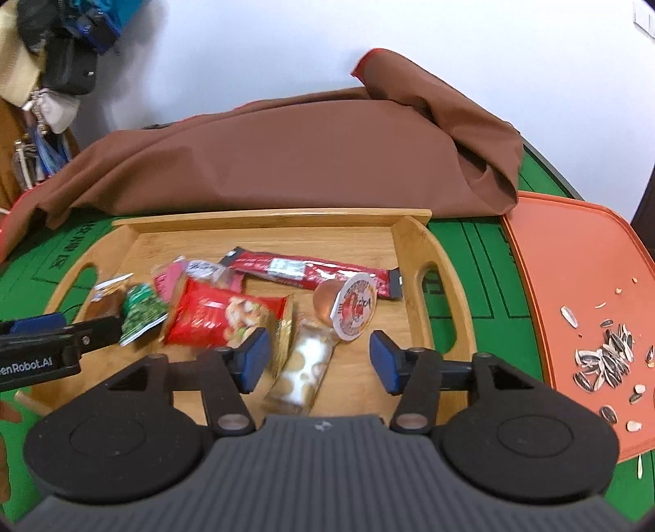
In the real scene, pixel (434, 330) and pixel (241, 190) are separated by 24.8 centimetres, point to point.
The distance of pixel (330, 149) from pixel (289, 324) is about 23.2 centimetres.
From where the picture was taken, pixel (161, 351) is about 21.0 centimetres away.
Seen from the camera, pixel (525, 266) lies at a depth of 26.3 centimetres.
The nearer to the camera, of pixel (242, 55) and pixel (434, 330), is pixel (434, 330).
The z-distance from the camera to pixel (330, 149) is 35.6 centimetres.
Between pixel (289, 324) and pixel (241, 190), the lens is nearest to pixel (289, 324).
